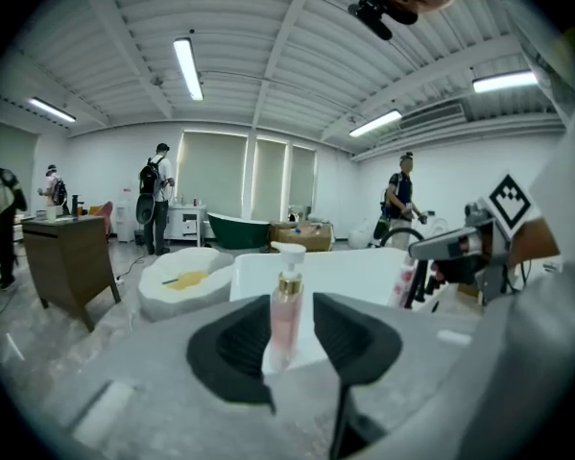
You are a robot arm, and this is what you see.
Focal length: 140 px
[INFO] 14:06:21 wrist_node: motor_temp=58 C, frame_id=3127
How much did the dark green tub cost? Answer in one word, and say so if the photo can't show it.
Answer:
Unknown
If I'm looking through this camera, how far away is pixel column 309, row 135? Round it. Reply in plain English.
Answer:
The distance from the camera to pixel column 309, row 135 is 3.0 metres.
Pixel column 285, row 99 is how far from the camera? Round it. Reply in plain English.
Answer:
Pixel column 285, row 99 appears at a camera distance of 2.0 metres.
Tell me the distance from the viewpoint to pixel column 162, row 264. Round it. Reply in plain English.
Answer:
The distance between the lens and pixel column 162, row 264 is 1.1 metres.
The white basin at column 180, row 282 is less than 2.1 metres from camera, true?
Answer:
Yes.
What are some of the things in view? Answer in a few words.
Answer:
Pump bottle, tubs, people, desk, ceiling lights
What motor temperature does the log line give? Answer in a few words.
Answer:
58 C
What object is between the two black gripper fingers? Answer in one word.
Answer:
Bottle
